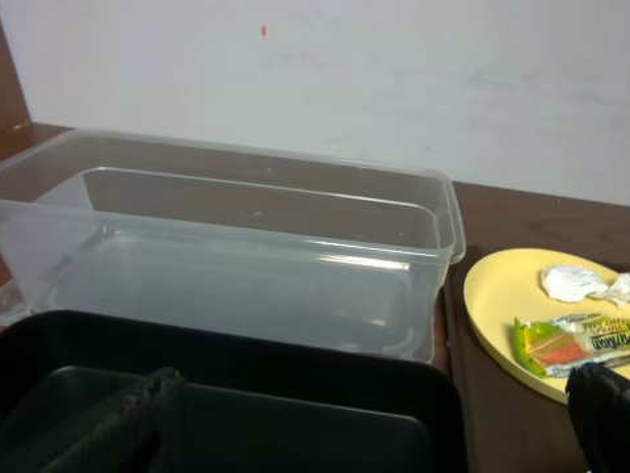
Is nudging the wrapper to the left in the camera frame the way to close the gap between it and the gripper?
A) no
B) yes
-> B
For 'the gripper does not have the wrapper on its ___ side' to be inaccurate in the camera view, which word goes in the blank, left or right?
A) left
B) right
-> B
